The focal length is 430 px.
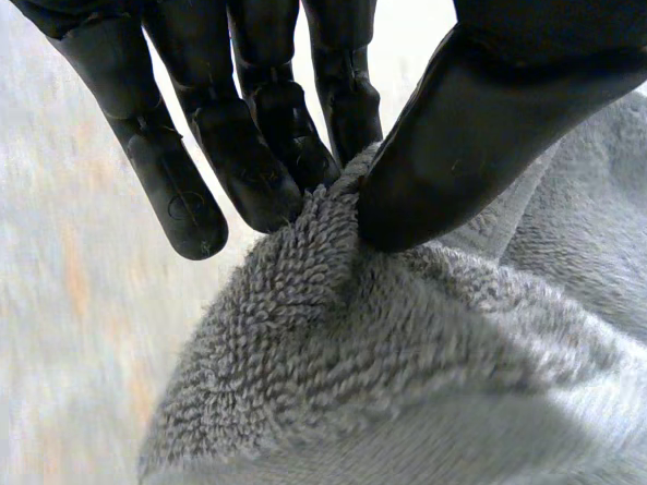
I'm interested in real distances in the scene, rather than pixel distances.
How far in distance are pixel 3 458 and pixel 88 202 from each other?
0.275m

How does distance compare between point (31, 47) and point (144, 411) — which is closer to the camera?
point (144, 411)

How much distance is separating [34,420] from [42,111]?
14.09 inches

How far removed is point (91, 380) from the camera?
442 millimetres

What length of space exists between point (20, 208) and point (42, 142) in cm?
8.7

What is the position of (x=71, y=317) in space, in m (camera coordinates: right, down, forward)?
(-0.274, 0.082, 0.461)

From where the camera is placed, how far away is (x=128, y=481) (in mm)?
416

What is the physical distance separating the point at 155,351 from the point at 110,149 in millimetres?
260

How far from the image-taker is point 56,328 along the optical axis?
453 millimetres

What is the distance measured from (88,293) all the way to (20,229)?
0.108m

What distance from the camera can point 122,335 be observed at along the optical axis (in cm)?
46.6

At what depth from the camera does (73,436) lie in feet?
1.377

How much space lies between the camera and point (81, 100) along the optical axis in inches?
21.50

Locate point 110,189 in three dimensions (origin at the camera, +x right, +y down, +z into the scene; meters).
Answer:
(-0.259, -0.065, 0.520)

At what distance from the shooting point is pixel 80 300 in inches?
18.48

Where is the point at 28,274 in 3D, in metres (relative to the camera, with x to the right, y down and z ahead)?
(-0.324, 0.035, 0.467)

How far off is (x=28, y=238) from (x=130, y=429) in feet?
0.800

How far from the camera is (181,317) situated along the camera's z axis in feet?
1.600

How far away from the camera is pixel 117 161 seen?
0.533 meters
